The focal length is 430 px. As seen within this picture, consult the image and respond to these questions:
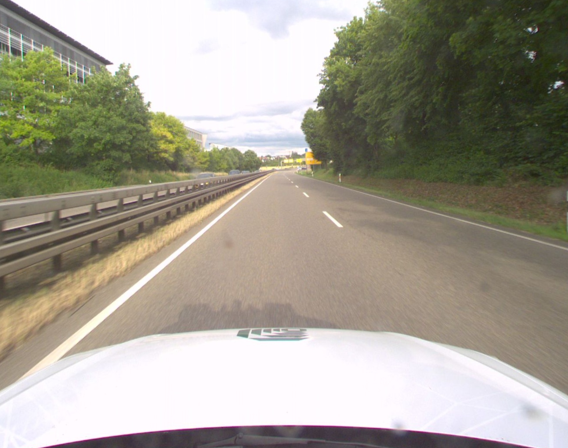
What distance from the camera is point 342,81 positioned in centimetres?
3688

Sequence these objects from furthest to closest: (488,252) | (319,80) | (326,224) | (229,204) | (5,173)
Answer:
(319,80)
(5,173)
(229,204)
(326,224)
(488,252)

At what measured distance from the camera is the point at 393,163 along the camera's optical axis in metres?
39.6

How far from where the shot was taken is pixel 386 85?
30.6 meters

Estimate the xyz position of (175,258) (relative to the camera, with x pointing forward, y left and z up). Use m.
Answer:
(7.56, 1.93, -0.57)

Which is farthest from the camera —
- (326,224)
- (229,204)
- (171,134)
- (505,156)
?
(171,134)

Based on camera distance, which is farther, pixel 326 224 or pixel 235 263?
pixel 326 224

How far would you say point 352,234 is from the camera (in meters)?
10.1

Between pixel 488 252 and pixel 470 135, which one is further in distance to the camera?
pixel 470 135

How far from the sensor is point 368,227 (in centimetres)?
1107

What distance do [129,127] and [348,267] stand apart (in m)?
37.3

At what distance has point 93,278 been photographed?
6.00 m

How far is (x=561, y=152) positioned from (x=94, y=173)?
119 feet

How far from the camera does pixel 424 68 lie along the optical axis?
2290 centimetres

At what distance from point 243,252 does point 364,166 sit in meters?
44.1

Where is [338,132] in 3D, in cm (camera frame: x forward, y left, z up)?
(4874, -623, 1053)

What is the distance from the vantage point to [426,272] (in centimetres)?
636

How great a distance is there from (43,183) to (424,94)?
26476 mm

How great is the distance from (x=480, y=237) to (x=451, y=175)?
1627cm

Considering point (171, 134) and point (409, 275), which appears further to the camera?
point (171, 134)

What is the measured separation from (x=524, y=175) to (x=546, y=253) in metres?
12.0

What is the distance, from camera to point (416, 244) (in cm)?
852

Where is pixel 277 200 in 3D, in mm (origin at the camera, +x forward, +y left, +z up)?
(20611, 370, 1187)
